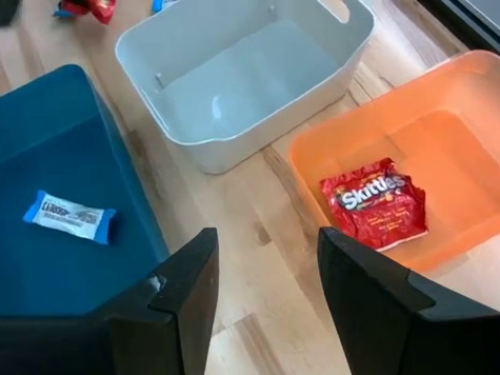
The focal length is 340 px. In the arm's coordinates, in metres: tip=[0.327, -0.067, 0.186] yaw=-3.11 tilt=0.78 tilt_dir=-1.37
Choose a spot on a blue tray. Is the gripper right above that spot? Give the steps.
Blue tray: at (35, 125)
Where the gripper would land: (295, 299)
Offset right in the picture: about -0.253 m
Offset up in the picture: about 0.167 m
Picture right, in the arm's axes = (cos(yaw), sin(yaw)) = (cos(-3.11), sin(-3.11)) = (-1.000, -0.032)
Picture up, in the arm's axes = (-sin(yaw), cos(yaw)) = (0.032, -1.000)
Move = offset right * picture right + offset up * picture up = -0.253 * (-1.000, -0.032) + 0.167 * (0.032, -1.000) = (0.258, -0.159) m
Goal = tip + move = (0.327, -0.067) + (0.258, -0.159) = (0.585, -0.226) m
Distance to move = sqrt(0.258^2 + (-0.159)^2) = 0.303 m
Lined up (within 0.02 m)? 0.303 >= 0.02, so no
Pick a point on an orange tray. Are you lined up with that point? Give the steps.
Orange tray: at (499, 116)
Where the gripper would land: (295, 299)
Offset right in the picture: about 0.175 m
Offset up in the picture: about 0.139 m
Picture right, in the arm's axes = (cos(yaw), sin(yaw)) = (cos(-3.11), sin(-3.11)) = (-1.000, -0.032)
Picture up, in the arm's axes = (-sin(yaw), cos(yaw)) = (0.032, -1.000)
Move = offset right * picture right + offset up * picture up = 0.175 * (-1.000, -0.032) + 0.139 * (0.032, -1.000) = (-0.171, -0.145) m
Goal = tip + move = (0.327, -0.067) + (-0.171, -0.145) = (0.156, -0.212) m
Distance to move = sqrt((-0.171)^2 + (-0.145)^2) = 0.224 m
Lined up (within 0.02 m)? 0.224 >= 0.02, so no
